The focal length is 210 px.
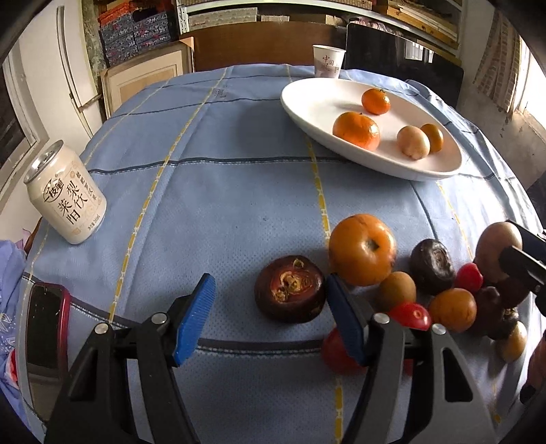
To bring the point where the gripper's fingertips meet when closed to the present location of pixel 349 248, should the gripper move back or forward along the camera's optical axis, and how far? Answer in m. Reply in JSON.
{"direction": "back", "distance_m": 0.021}

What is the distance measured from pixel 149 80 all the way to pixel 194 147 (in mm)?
1162

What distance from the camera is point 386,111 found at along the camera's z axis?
24.9 centimetres

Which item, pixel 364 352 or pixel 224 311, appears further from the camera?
pixel 224 311

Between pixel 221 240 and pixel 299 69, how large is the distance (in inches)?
19.20

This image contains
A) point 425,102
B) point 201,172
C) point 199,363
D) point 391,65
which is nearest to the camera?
point 199,363

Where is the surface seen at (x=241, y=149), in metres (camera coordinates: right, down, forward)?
(-0.030, -0.079, 0.210)

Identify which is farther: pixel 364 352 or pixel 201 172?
pixel 201 172

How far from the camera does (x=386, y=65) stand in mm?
819

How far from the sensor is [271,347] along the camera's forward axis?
10.7 centimetres

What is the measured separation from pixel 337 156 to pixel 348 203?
64 millimetres

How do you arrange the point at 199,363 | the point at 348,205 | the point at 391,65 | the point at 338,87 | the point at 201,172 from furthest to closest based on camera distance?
the point at 391,65
the point at 338,87
the point at 201,172
the point at 348,205
the point at 199,363

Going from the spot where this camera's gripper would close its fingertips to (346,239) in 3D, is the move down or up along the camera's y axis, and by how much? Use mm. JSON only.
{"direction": "up", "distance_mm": 27}

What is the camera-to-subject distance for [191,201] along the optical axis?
171 millimetres

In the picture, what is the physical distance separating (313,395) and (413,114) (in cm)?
39.1

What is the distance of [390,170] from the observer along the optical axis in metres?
0.157

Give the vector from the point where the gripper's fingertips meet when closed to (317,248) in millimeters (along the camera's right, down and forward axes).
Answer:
(34, -18, 14)

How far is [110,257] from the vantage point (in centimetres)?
13.9

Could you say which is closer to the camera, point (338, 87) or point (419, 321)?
point (419, 321)

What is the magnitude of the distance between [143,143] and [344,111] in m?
0.287

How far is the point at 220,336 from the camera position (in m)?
0.110

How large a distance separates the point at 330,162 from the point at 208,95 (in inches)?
10.80

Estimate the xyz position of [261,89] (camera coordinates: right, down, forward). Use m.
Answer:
(-0.015, -0.248, 0.326)

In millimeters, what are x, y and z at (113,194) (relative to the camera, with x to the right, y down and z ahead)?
(-169, -33, 180)

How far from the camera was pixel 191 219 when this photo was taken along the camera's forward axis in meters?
0.161

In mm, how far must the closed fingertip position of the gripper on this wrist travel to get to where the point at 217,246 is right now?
45

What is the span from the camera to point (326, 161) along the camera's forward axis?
7.79 inches
